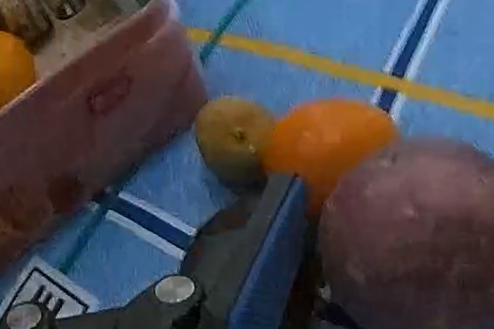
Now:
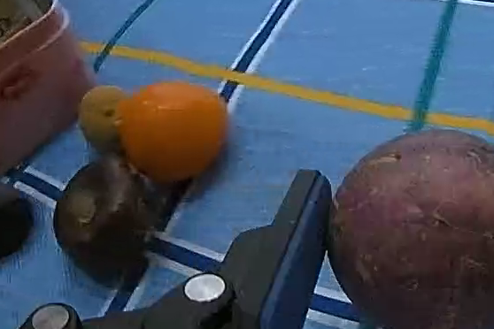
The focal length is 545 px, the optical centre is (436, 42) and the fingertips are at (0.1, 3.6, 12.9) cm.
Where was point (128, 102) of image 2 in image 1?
[270, 125]
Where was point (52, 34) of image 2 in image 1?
[154, 31]
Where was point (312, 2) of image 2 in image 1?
out of view
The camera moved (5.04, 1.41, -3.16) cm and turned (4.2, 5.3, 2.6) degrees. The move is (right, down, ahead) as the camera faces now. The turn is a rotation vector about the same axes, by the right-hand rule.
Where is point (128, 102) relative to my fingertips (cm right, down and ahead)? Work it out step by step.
In image 1: (270, 125)
Lens distortion: too large to triangulate
Estimated depth: about 16.6 cm
Right of the camera: about -10.7 cm
Down from the camera: about 2.1 cm
From the fingertips = (right, down, depth) - fingertips = (-10.7, 2.1, 16.6) - (0.1, 3.6, 12.9) = (-10.8, -1.5, 3.7) cm
Between the fingers? no
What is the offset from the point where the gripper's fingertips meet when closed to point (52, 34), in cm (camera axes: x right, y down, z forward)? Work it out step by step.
In image 1: (154, 31)
Lens distortion: large, but it mostly cancels out here
Without the rotation = (154, 31) rotated by (-4.2, -5.3, -2.6) degrees = (87, 86)
Parallax in y = 86 - 34 = 52 px
Pixels from centre = 86 - 42 = 44 px
Depth = (focal length * move down - pixels from centre * move ahead) / parallax = (545 * 1.41 - 44 * (-3.16)) / 52 = (768.45 - (-139.04)) / 52 = 907.49 / 52 = 17.5 cm
Right of the camera: about -15.1 cm
Down from the camera: about -0.4 cm
From the fingertips = (right, down, depth) - fingertips = (-15.1, -0.4, 17.5) - (0.1, 3.6, 12.9) = (-15.2, -4.0, 4.6) cm
Between the fingers? no
